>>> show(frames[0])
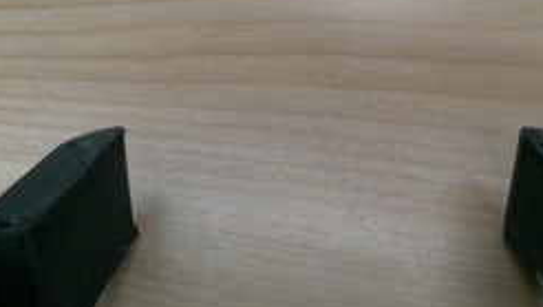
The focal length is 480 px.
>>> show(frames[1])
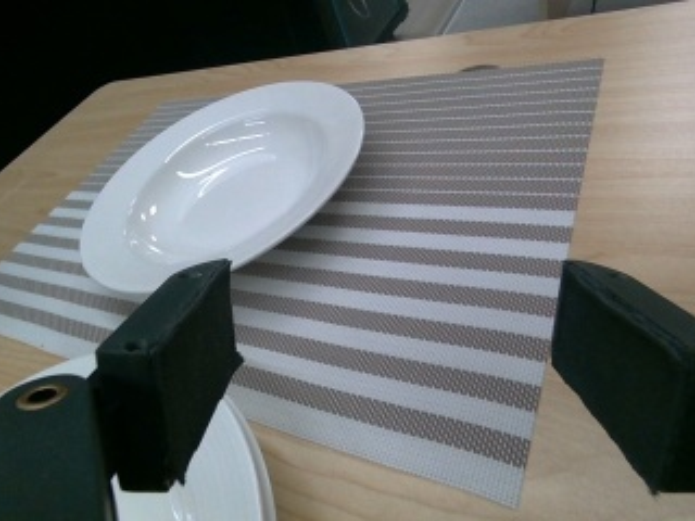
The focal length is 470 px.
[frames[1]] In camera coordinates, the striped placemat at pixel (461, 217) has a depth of 10.6 inches.
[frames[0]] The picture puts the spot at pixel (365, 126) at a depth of 4.5 inches.
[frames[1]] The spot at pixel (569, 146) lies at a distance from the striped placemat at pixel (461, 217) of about 3.1 inches.
